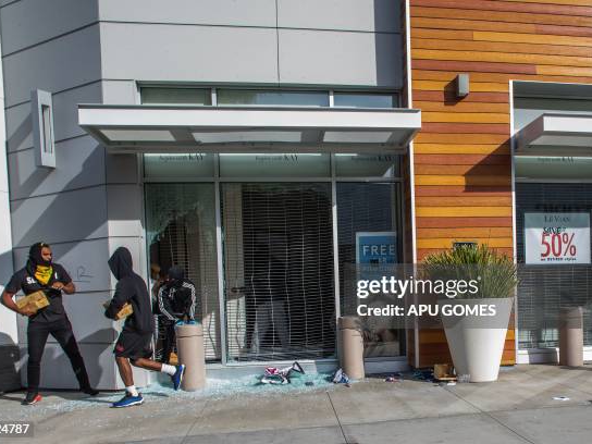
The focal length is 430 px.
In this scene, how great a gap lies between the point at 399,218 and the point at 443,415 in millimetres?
2752

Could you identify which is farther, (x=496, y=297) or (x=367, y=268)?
(x=367, y=268)

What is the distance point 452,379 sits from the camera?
537cm

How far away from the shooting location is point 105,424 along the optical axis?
435 cm

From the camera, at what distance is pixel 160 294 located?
5693mm

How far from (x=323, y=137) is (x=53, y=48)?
3.89 meters

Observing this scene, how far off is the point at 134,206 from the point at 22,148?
75.1 inches

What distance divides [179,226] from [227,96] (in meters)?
1.96

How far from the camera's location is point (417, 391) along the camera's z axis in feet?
16.8

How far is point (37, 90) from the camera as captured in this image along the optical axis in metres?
5.49

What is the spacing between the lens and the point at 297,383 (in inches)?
217

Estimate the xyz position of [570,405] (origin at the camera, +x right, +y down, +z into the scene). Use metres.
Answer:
(2.81, 1.88, 4.48)

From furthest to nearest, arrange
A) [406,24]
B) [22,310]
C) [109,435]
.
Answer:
[406,24], [22,310], [109,435]

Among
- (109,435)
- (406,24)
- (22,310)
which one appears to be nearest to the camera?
(109,435)

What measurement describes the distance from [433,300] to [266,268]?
2286 mm

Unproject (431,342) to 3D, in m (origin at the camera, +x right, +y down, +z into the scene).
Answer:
(1.83, 1.63, 5.87)

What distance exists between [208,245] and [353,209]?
83.6 inches

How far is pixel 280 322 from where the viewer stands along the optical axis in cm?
609

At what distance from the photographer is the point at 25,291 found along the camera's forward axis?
16.7 feet

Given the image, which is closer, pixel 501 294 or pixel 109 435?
pixel 109 435

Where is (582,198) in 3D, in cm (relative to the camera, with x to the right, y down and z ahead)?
(437, -36, 668)

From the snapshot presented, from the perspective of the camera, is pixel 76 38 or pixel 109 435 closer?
pixel 109 435

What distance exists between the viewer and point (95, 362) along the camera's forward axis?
5.54m
